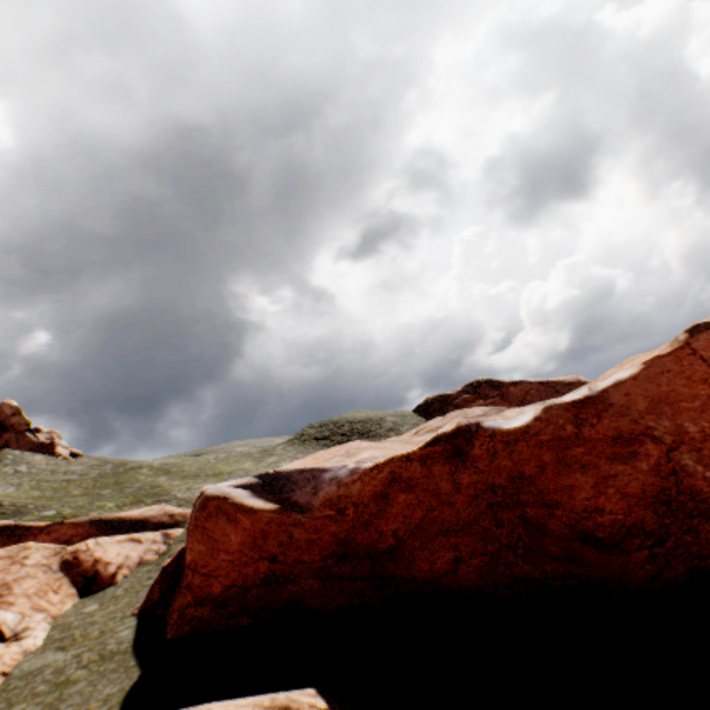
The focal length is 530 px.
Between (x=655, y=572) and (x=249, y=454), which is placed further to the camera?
(x=249, y=454)

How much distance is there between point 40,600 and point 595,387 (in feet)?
89.8

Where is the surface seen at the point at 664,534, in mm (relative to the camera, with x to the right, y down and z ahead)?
(10251, 5905, 17147)

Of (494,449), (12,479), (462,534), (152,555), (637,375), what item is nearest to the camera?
(637,375)

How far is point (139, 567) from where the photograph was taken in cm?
3257

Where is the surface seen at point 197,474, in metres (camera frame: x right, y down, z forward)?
(-15.71, 12.00, 57.45)

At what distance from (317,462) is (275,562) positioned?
3975 mm

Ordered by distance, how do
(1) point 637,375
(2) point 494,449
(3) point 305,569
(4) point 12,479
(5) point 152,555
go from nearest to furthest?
(1) point 637,375
(2) point 494,449
(3) point 305,569
(5) point 152,555
(4) point 12,479

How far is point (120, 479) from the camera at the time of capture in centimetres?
5928

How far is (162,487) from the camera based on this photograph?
52.3 meters

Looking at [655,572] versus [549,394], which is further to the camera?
[549,394]

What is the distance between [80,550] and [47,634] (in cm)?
608

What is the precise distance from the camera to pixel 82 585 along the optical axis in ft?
99.6

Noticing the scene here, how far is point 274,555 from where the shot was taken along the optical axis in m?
21.5

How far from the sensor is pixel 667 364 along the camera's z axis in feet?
55.1

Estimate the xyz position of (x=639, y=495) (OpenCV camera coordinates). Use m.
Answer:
(9.15, 4.51, 16.63)

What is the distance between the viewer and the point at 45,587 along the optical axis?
94.8 ft

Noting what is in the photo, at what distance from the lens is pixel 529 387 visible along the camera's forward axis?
63.2 metres

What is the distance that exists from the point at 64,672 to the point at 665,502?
22.3 m

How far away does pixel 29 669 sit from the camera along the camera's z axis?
74.7ft

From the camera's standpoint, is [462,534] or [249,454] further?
[249,454]

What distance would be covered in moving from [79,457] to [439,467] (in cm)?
6551

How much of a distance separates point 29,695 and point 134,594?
315 inches
